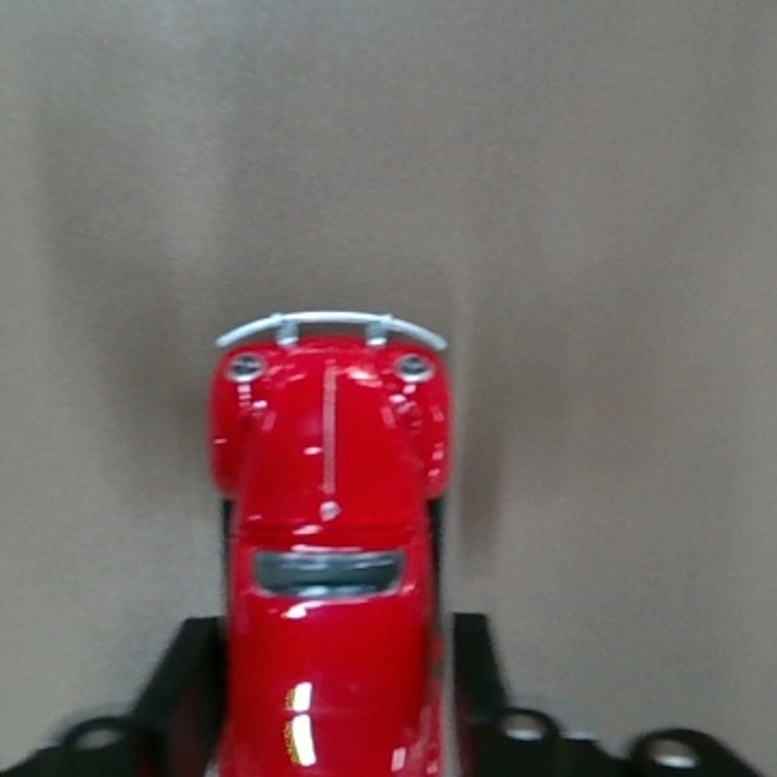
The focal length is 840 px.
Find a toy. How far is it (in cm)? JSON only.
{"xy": [330, 422], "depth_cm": 14.4}
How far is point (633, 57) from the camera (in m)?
0.164
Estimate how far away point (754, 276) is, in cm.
17.3
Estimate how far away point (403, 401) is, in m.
0.150
